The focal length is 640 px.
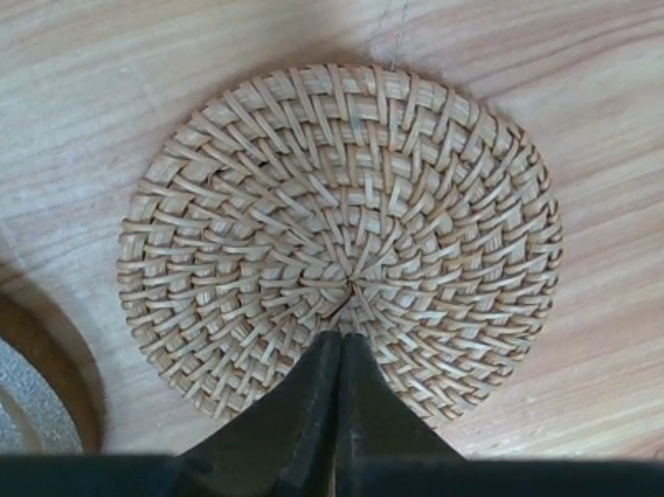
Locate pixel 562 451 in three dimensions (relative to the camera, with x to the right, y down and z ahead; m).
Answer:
(0.067, 0.059, 0.180)

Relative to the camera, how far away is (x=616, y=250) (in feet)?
0.50

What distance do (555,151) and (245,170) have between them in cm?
6.8

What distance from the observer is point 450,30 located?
12.9 cm

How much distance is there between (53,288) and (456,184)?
9.2cm

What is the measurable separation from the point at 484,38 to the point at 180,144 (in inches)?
2.56

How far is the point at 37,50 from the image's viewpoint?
4.92 inches

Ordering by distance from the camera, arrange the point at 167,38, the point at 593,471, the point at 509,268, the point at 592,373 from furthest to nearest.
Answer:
the point at 592,373, the point at 509,268, the point at 167,38, the point at 593,471

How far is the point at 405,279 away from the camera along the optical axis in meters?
0.15

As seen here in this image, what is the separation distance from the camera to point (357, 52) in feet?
0.42

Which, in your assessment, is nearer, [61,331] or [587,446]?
[61,331]

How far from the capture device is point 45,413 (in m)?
0.15

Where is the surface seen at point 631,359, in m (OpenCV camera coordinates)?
(0.081, 0.030, 0.168)

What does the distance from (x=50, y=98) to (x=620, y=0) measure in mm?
116

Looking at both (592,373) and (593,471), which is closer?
(593,471)

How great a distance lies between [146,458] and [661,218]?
0.486 ft

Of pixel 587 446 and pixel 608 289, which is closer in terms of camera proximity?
pixel 608 289

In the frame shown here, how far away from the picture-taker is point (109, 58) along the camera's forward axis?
0.415 ft

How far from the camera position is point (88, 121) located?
131mm

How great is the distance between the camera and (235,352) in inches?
5.89

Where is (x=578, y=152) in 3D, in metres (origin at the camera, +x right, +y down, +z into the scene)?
(0.055, -0.021, 0.141)

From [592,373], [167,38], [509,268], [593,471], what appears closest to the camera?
[593,471]
